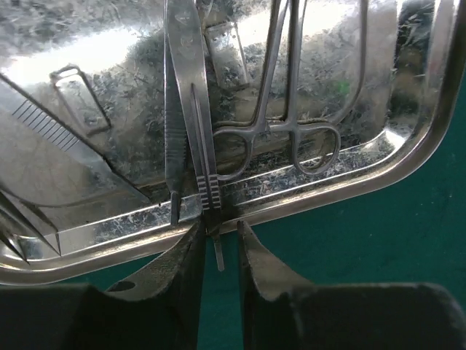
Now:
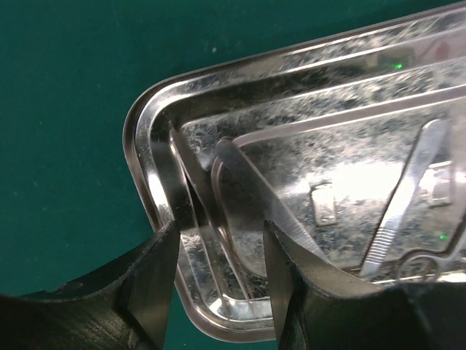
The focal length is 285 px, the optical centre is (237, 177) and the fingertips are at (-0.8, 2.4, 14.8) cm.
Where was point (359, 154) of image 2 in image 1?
[100, 18]
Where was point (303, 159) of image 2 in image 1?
[15, 29]
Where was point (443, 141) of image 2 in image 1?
out of view
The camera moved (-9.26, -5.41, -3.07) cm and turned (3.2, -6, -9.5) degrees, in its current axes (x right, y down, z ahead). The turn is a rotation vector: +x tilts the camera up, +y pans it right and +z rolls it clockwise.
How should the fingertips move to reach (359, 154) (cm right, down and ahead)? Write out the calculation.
Same point in image 1: (100, 18)
Lens distortion: small
Corrected for the turn = (100, 18) rotated by (-3.2, 6, 9.5) degrees = (163, 27)
Parallax in x = 163 - 359 = -196 px
Pixels from centre = 163 - 237 = -74 px
Depth = (focal length · move right - pixels from centre · move ahead) / parallax = (285 · (-9.26) - (-74) · (-3.07)) / (-196) = (-2639.1 - 227.18) / (-196) = -2866.28 / (-196) = 14.6 cm
Right of the camera = (x - centre x) · depth / focal length = (359 - 237) · 14.6 / 285 = 6.2 cm
Down from the camera = (y - centre y) · depth / focal length = (154 - 177) · 14.6 / 285 = -1.2 cm
Offset = (right, down, depth) - fingertips = (6.2, -1.2, 14.6) - (-0.8, 2.4, 14.8) = (7.0, -3.6, -0.2) cm
Between the fingers? no
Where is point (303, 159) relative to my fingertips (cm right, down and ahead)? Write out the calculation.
Same point in image 1: (15, 29)
Lens distortion: small
Corrected for the turn = (15, 29) rotated by (-3.2, 6, 9.5) degrees = (88, 29)
Parallax in x = 88 - 303 = -215 px
Pixels from centre = 88 - 237 = -149 px
Depth = (focal length · move right - pixels from centre · move ahead) / parallax = (285 · (-9.26) - (-149) · (-3.07)) / (-215) = (-2639.1 - 457.43) / (-215) = -3096.53 / (-215) = 14.4 cm
Right of the camera = (x - centre x) · depth / focal length = (303 - 237) · 14.4 / 285 = 3.3 cm
Down from the camera = (y - centre y) · depth / focal length = (159 - 177) · 14.4 / 285 = -0.9 cm
Offset = (right, down, depth) - fingertips = (3.3, -0.9, 14.4) - (-0.8, 2.4, 14.8) = (4.1, -3.3, -0.4) cm
Between the fingers? no
